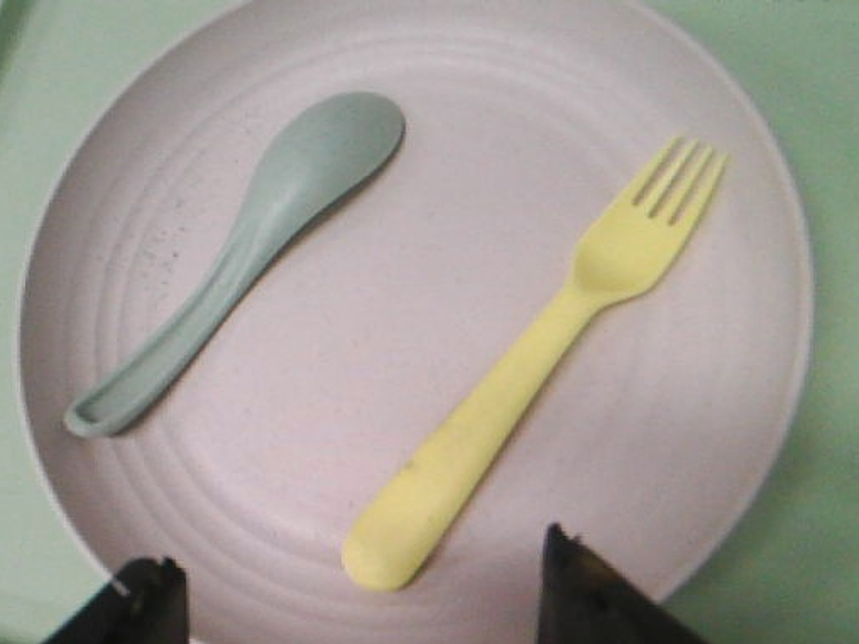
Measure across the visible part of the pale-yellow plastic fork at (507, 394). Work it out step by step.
Actual span ≈ 16.0 cm
Edge pixels: (354, 580), (711, 149)
Span in pixels = √((711 − 354)² + (580 − 149)²) = 560 px
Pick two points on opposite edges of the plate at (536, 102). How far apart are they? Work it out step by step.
Actual span ≈ 21.8 cm
Edge pixels: (19, 347), (807, 347)
Span in pixels = 807 − 19 = 788 px
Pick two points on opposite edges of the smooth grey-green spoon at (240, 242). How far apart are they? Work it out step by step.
Actual span ≈ 14.7 cm
Edge pixels: (65, 425), (382, 96)
Span in pixels = √((382 − 65)² + (425 − 96)²) = 457 px
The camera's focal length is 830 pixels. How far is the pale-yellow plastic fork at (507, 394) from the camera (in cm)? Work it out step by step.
Distance from the camera = focal length × actual span ÷ span in pixels = 830 × 16.0 ÷ 560 = 23.7 cm
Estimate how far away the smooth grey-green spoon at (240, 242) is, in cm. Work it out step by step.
Distance from the camera = focal length × actual span ÷ span in pixels = 830 × 14.7 ÷ 457 = 26.7 cm
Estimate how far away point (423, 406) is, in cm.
25.1
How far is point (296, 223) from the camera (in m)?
0.266
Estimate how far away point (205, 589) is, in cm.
23.4
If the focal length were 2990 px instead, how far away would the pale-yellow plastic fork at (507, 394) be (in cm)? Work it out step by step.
Distance from the camera = focal length × actual span ÷ span in pixels = 2990 × 16.0 ÷ 560 = 85.4 cm
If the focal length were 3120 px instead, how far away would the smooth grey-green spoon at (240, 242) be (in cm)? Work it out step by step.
Distance from the camera = focal length × actual span ÷ span in pixels = 3120 × 14.7 ÷ 457 = 100.4 cm
